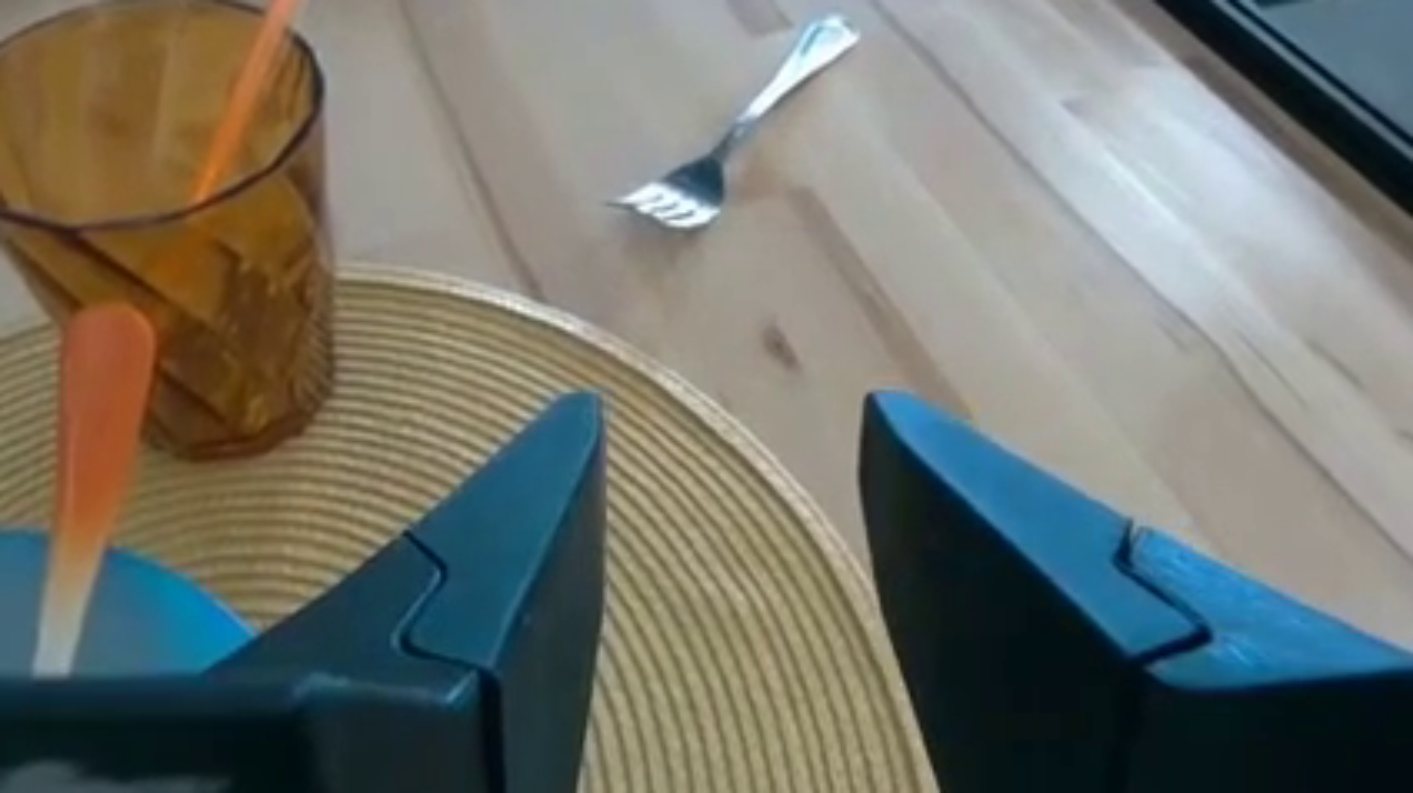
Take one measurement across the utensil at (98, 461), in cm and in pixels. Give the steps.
Actual span ≈ 6.6 cm
Endpoints: (85, 618), (111, 306)
Apparent span = sqrt((111 - 85)^2 + (618 - 306)^2) = 313 px
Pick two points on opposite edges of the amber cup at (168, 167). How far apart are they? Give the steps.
Actual span ≈ 12.6 cm
Endpoints: (54, 19), (333, 380)
Apparent span = sqrt((333 - 54)^2 + (380 - 19)^2) = 456 px
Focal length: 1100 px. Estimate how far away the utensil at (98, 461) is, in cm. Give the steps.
Distance from the camera = focal length * actual span / apparent span = 1100 * 6.6 / 313 = 23.2 cm
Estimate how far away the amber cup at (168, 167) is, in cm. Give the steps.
Distance from the camera = focal length * actual span / apparent span = 1100 * 12.6 / 456 = 30.4 cm
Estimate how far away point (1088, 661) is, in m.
0.07
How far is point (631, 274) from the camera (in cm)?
39.0
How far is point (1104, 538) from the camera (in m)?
0.07
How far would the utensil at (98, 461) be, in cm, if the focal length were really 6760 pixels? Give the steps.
Distance from the camera = focal length * actual span / apparent span = 6760 * 6.6 / 313 = 142.5 cm
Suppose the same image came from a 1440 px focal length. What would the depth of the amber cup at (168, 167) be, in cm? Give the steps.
Distance from the camera = focal length * actual span / apparent span = 1440 * 12.6 / 456 = 39.8 cm
